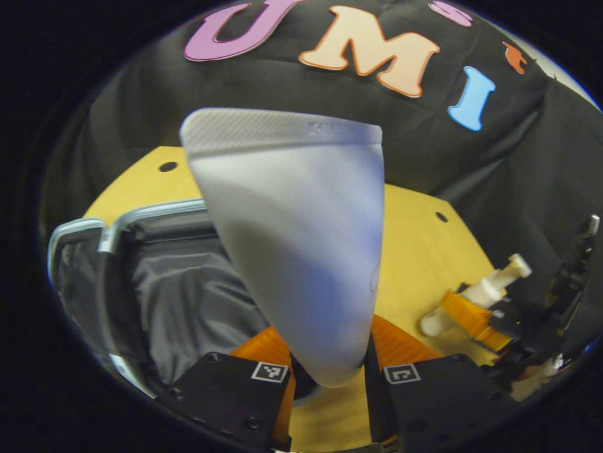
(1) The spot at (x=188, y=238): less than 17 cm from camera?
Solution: no
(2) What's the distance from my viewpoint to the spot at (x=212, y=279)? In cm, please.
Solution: 24.6 cm
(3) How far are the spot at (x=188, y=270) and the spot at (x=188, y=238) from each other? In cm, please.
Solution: 5.2 cm
